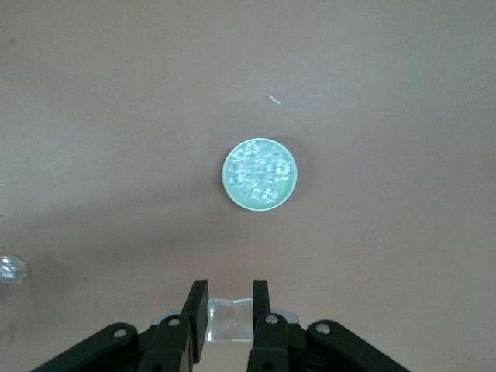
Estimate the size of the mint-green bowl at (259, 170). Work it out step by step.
True span ≈ 13.7 cm
Edge pixels: (243, 207), (276, 141)
Span in pixels = √((276 − 243)² + (207 − 141)²) = 74 px
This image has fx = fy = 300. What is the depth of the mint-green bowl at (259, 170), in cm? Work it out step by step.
Distance = focal length × true span / span in pixels = 300 × 13.7 / 74 = 55.5 cm
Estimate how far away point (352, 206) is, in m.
0.610
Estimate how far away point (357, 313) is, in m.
0.648
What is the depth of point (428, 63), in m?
0.564
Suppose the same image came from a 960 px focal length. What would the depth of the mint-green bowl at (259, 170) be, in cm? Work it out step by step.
Distance = focal length × true span / span in pixels = 960 × 13.7 / 74 = 177.7 cm
